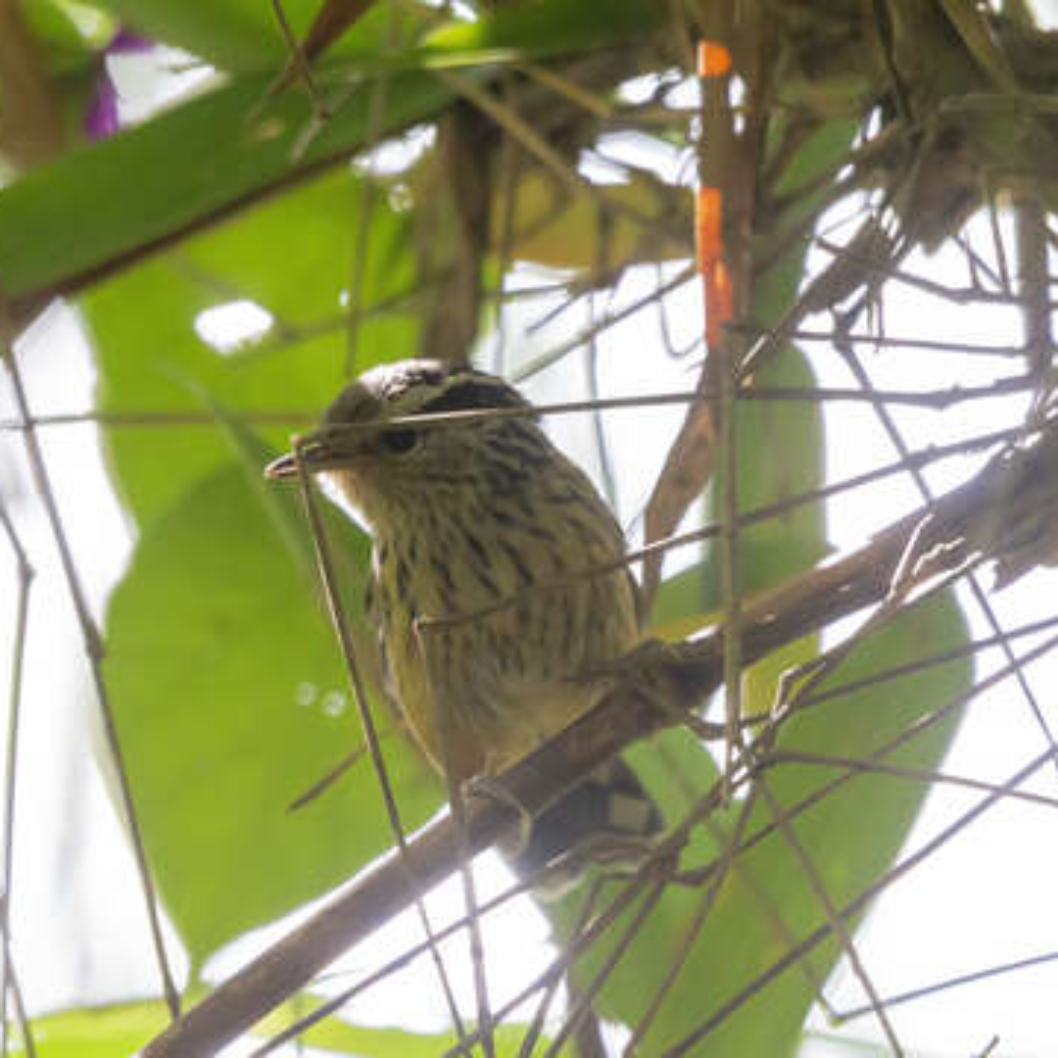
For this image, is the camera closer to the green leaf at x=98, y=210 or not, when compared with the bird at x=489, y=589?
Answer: yes
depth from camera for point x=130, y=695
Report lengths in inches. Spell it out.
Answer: fourteen inches
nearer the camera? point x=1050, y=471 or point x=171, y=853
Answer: point x=1050, y=471
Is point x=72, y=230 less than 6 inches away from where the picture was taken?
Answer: no
